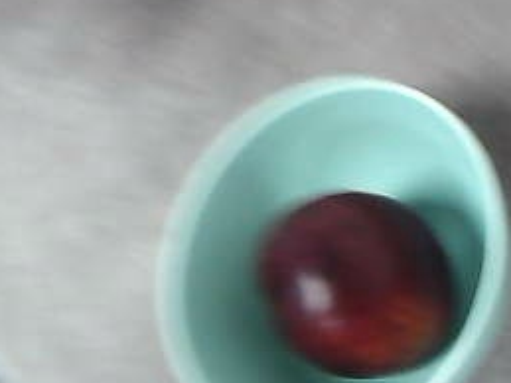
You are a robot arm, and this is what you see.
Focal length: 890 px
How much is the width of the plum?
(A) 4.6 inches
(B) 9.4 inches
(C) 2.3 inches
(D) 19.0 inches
C
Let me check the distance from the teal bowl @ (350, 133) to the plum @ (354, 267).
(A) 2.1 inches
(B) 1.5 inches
A
